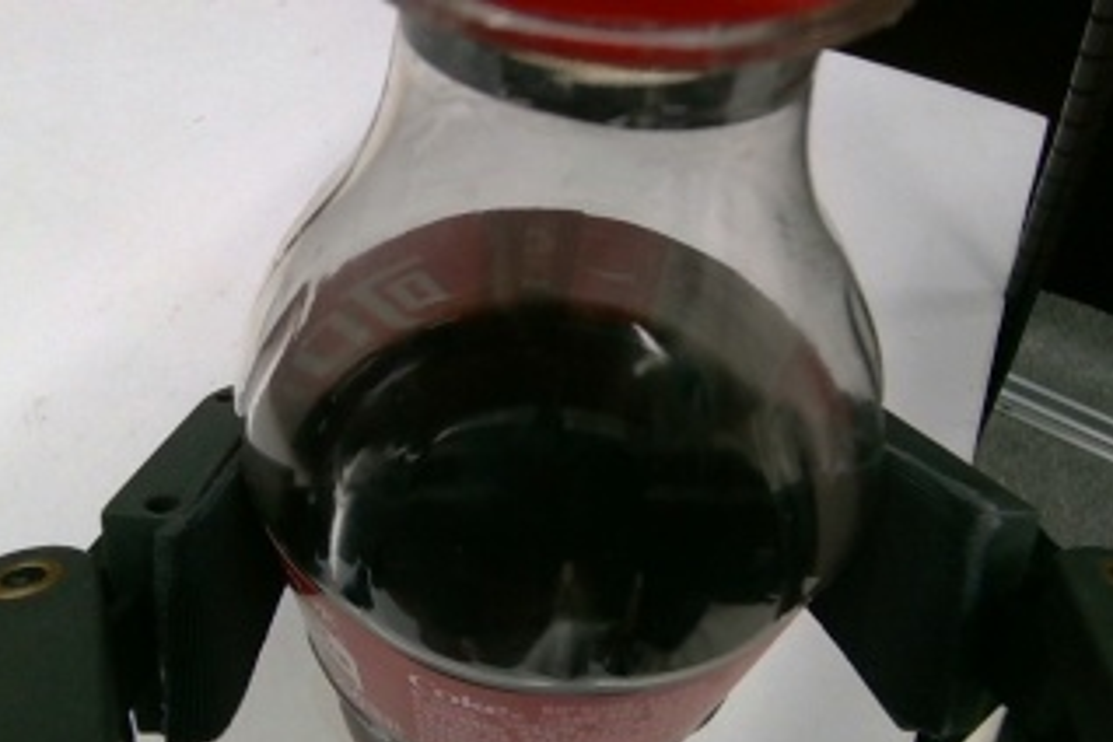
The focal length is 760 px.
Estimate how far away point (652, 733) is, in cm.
8.5
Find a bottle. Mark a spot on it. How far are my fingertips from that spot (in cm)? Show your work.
Where the fingertips would meet: at (544, 433), depth: about 11.2 cm
Bottle: at (561, 390), depth: about 6.5 cm
Ahead = object depth - fingertip depth = 6.5 - 11.2 = -4.7 cm
Right of the fingertips: about -0.3 cm
Down from the fingertips: about -0.5 cm
Straight-line distance = sqrt(ahead^2 + right^2 + down^2) = sqrt((-4.7)^2 + (-0.3)^2 + (-0.5)^2) = 4.7 cm
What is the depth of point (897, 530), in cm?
8.5
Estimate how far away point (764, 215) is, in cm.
6.2
